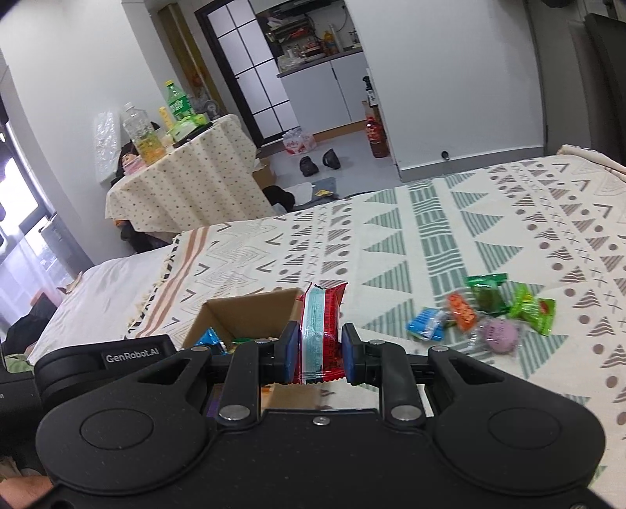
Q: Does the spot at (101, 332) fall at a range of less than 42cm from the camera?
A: nope
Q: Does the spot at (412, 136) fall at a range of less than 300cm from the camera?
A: yep
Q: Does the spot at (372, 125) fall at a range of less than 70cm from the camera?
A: nope
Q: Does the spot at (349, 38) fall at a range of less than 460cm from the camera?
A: yep
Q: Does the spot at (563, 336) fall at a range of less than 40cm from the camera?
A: yep
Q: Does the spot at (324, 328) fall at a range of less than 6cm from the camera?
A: nope
